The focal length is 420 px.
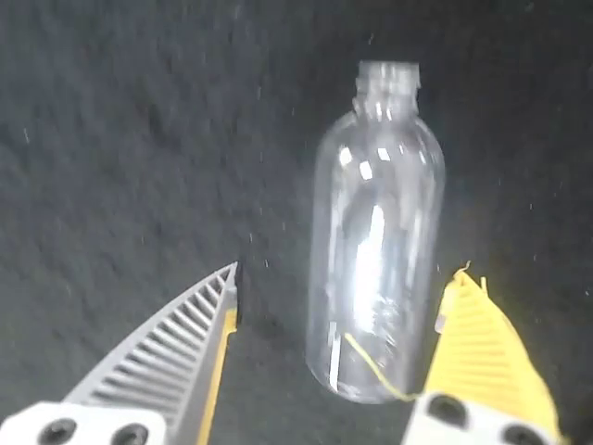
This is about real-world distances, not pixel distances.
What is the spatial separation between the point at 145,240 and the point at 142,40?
81 millimetres

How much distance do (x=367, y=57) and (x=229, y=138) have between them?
5.9 cm

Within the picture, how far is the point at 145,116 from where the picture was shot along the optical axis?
165 millimetres

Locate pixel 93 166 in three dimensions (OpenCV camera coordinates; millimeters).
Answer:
(-80, -21, 175)

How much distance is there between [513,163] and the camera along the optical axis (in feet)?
0.51

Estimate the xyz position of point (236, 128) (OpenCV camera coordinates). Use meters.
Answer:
(-0.019, -0.034, 0.162)

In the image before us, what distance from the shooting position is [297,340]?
192mm

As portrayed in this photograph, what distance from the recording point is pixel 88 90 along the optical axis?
16.4 centimetres

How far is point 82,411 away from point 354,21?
138 millimetres

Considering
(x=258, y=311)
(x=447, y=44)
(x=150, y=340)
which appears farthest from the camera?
(x=258, y=311)

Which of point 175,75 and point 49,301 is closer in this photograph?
point 175,75

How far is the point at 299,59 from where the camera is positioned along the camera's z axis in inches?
5.95

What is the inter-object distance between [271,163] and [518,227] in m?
0.10

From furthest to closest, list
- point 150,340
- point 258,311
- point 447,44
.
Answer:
point 258,311 → point 447,44 → point 150,340

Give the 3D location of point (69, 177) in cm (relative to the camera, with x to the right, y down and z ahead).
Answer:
(-9.1, -1.7, 17.8)

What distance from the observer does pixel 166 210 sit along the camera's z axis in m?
0.18

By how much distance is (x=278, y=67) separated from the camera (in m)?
0.15

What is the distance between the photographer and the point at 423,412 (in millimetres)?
78

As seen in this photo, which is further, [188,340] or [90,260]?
[90,260]

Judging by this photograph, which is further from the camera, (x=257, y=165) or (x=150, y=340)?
(x=257, y=165)

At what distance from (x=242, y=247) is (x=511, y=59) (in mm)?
123

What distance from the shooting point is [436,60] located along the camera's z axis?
14.8 cm

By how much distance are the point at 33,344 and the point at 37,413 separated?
0.16 meters
